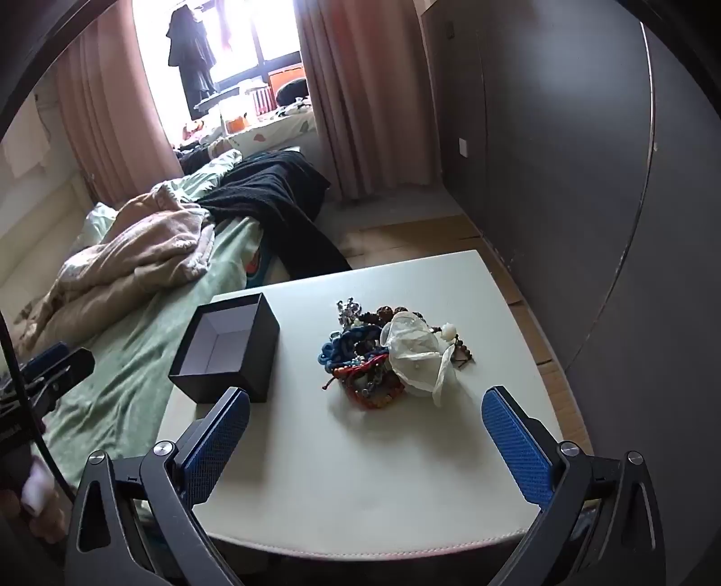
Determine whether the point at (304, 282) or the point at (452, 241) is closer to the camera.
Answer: the point at (304, 282)
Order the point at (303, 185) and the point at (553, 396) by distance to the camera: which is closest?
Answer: the point at (553, 396)
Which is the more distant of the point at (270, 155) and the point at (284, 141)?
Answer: the point at (284, 141)
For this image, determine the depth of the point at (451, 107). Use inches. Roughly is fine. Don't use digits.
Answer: forty-one inches
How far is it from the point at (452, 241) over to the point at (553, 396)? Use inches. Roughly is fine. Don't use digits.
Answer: thirty-one inches
